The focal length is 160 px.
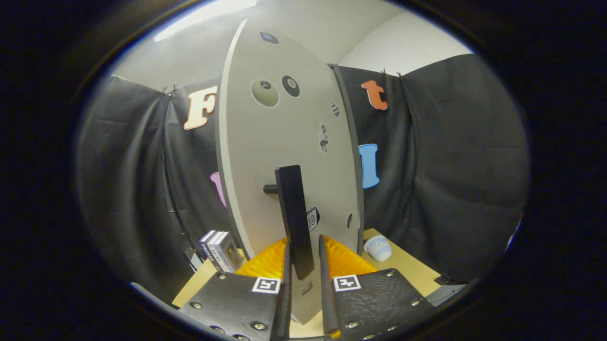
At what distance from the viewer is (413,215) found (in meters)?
0.289

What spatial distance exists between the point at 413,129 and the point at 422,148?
0.052 m

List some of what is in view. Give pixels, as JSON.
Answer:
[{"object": "cabinet door", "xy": [284, 142]}]

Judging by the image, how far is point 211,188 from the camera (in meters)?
0.227

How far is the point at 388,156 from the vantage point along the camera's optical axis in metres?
0.265

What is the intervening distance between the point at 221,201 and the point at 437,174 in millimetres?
415

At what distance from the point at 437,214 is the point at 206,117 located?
50.1cm

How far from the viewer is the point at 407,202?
289mm

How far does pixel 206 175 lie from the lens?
22.4 cm

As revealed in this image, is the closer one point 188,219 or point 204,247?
point 204,247

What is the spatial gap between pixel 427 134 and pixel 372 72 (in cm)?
18.8

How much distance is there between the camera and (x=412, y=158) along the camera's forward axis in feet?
0.896

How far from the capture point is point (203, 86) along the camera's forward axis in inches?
7.76

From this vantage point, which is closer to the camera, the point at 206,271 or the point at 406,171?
the point at 206,271

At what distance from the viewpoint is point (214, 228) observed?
232 millimetres

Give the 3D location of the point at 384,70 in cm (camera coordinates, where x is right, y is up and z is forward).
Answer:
(17.2, 27.5, 23.5)

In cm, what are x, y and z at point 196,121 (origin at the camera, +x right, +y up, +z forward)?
(-19.6, 11.1, 20.6)
